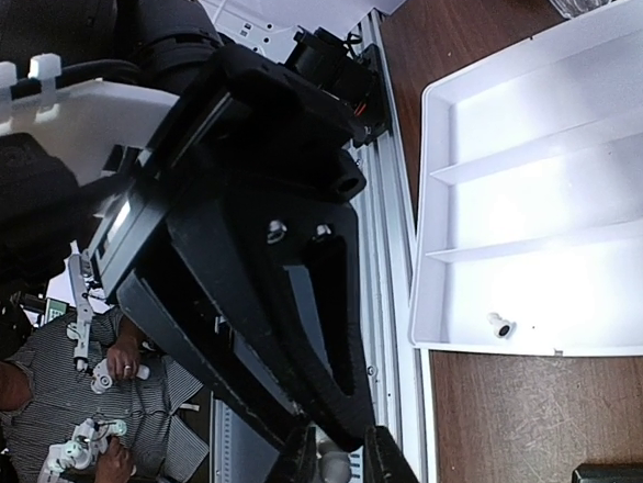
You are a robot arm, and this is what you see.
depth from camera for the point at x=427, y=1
about 47.1 cm
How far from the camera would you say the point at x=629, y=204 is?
about 20.2 cm
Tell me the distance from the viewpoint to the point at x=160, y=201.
about 9.2 cm
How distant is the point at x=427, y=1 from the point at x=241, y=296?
about 57.0 cm
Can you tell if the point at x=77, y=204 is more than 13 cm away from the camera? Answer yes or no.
no
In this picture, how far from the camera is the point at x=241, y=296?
about 8.4 cm
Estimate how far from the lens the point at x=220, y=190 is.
about 8.3 cm
